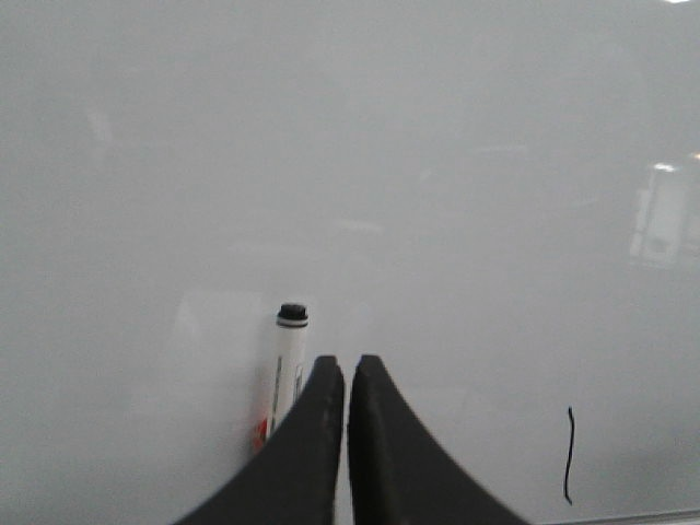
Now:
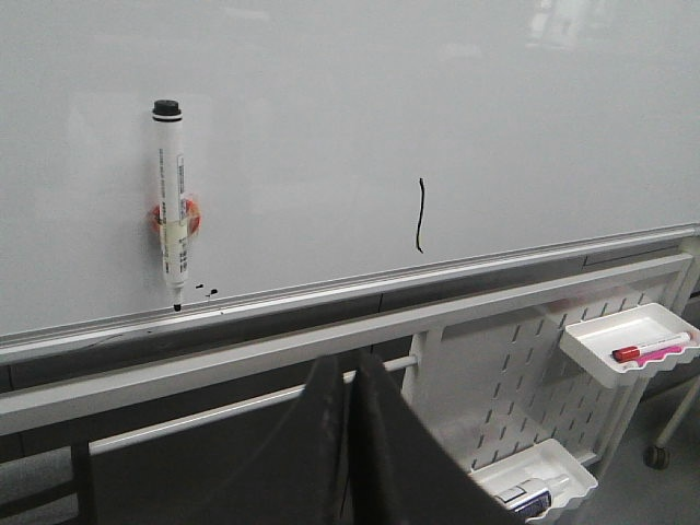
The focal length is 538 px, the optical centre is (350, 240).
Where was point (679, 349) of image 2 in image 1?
out of view
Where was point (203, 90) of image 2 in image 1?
[333, 292]
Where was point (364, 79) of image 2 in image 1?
[506, 288]
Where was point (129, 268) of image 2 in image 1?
hidden
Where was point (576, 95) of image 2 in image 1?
out of view
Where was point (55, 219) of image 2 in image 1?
[148, 431]
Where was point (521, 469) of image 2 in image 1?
out of view
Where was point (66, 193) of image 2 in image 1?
[167, 401]
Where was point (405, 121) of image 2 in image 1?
[550, 338]
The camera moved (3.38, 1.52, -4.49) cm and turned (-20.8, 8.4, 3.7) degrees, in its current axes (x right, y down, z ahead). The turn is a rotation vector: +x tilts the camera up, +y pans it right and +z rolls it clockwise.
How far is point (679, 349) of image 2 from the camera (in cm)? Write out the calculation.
In image 1: out of view, so can't triangulate
Estimated depth ~ 68.4 cm
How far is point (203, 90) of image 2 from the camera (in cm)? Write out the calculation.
In image 1: (333, 292)
Lens distortion: small
With the camera's turn undone = (333, 292) rotated by (20.8, -8.4, -3.7) degrees = (247, 96)
Parallax in x = 247 - 203 = 44 px
Pixels from centre = 247 - 350 = -103 px
Depth = (focal length * move right - pixels from centre * move ahead) / parallax = (538 * 3.38 - (-103) * (-4.49)) / 44 = (1818.44 - 462.47) / 44 = 1355.97 / 44 = 30.8 cm
